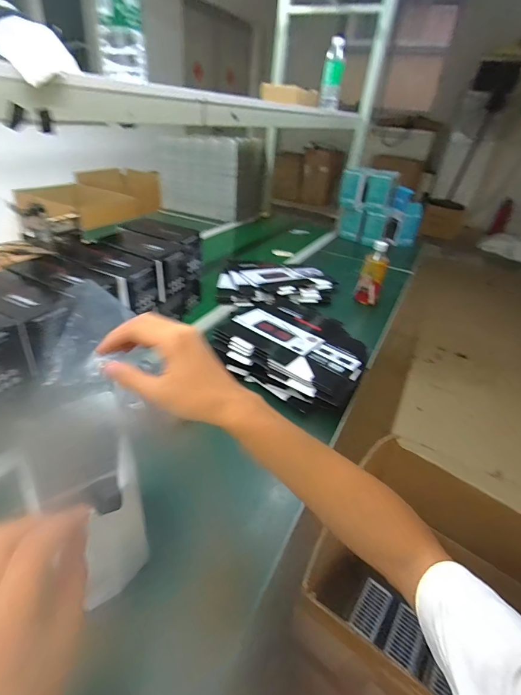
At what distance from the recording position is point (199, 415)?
31.9 cm

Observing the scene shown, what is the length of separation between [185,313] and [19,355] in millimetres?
485

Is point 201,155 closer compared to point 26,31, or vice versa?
point 26,31

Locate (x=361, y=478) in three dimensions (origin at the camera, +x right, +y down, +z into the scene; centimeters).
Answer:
(10.3, 13.3, 36.0)

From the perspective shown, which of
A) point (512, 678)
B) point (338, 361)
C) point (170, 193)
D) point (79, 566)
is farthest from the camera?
point (170, 193)

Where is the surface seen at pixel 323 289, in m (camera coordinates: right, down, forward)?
(0.203, -0.189, 1.135)

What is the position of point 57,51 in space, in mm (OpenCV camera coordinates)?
(-268, -390, 452)

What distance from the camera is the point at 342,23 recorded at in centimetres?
171.7

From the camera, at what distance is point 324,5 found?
66.46 inches

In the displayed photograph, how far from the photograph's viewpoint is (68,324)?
49.3cm

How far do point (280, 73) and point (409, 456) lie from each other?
2.004 metres

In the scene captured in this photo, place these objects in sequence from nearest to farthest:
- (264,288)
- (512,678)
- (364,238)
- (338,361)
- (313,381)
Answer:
(512,678)
(313,381)
(338,361)
(264,288)
(364,238)

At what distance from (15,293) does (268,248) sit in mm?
1619

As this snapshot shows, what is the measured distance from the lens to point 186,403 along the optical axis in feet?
1.033

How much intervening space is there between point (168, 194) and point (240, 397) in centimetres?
201.8

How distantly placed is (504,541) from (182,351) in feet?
2.662

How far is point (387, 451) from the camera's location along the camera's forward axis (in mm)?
824

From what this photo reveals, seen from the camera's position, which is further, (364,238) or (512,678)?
(364,238)

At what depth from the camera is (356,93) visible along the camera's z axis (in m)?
2.121

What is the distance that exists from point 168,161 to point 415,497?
2.005 m

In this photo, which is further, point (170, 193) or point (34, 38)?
point (170, 193)

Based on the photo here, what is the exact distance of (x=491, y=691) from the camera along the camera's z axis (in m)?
0.262

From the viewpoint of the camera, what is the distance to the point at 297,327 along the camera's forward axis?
2.779 ft
